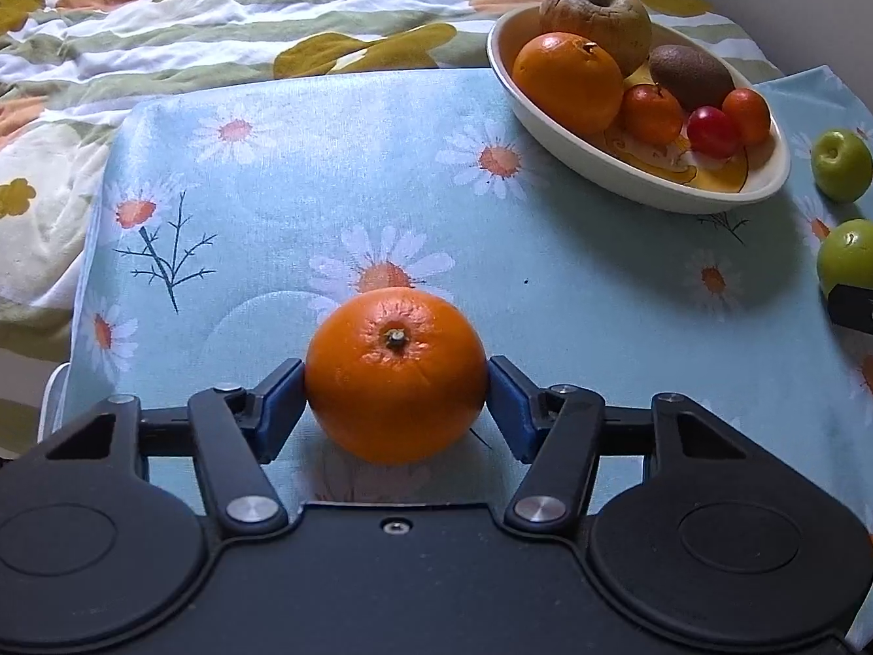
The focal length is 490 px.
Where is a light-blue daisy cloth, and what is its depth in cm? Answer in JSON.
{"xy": [249, 207], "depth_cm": 22.2}
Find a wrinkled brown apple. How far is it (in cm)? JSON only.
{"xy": [598, 9], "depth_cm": 23.9}
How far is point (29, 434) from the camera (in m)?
0.43
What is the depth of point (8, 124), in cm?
55.8
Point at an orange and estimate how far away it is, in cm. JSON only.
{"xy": [395, 378], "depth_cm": 12.4}
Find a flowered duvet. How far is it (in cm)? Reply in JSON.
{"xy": [13, 65], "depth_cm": 63.5}
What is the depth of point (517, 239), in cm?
21.5
